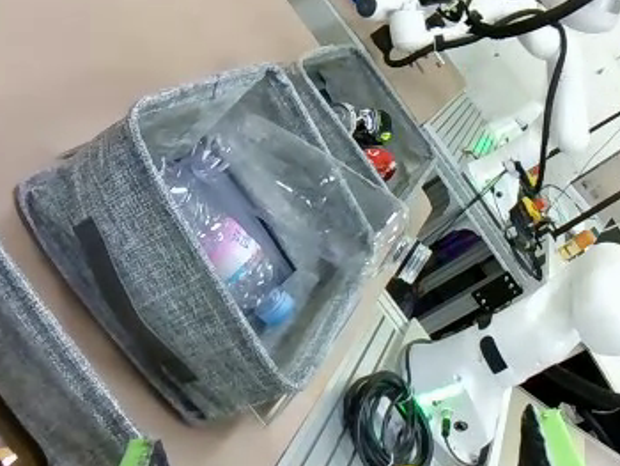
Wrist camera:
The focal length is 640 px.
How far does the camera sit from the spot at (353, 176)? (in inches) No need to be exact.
29
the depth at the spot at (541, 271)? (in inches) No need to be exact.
88
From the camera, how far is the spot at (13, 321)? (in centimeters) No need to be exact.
32
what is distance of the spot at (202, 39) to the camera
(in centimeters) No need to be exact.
77
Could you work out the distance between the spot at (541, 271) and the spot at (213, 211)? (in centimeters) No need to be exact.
188
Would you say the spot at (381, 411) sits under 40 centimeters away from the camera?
no
